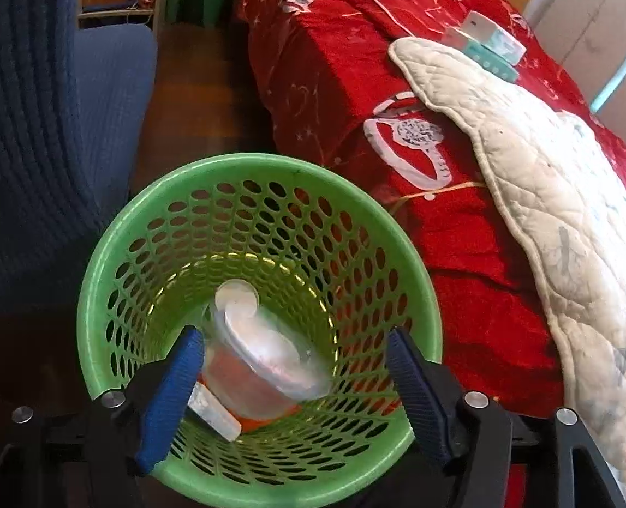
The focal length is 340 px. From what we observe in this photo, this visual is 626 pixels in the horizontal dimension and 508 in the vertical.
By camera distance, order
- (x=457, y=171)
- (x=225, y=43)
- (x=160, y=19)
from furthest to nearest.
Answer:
1. (x=225, y=43)
2. (x=160, y=19)
3. (x=457, y=171)

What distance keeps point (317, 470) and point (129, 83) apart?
1.405ft

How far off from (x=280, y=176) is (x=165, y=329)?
244mm

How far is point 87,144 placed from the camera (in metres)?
0.243

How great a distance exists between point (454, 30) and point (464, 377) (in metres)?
0.616

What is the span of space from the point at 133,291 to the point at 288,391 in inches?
7.75

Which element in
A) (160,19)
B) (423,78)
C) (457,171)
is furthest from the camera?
(160,19)

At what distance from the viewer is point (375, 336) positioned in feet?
1.053

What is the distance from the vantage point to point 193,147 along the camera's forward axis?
86.5 centimetres

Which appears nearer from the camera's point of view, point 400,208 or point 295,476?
point 295,476

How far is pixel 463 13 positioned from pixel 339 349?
145.4cm

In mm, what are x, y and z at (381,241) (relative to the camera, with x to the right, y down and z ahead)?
(60, -11, 292)

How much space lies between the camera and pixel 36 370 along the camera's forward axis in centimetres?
47.2

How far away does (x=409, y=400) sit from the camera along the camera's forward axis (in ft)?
0.309

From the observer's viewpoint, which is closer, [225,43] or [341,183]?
[341,183]

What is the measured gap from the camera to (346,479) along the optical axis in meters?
0.183

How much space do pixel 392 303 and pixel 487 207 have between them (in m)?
0.143

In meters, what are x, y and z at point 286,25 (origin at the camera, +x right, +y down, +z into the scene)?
(-0.051, -0.497, 0.610)

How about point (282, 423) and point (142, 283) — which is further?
point (282, 423)

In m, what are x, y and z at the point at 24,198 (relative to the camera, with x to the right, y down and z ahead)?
(-0.157, -0.029, 0.132)

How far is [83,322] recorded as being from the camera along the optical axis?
0.544 ft

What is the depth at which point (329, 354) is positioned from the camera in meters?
0.408

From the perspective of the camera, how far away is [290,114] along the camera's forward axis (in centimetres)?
61.5
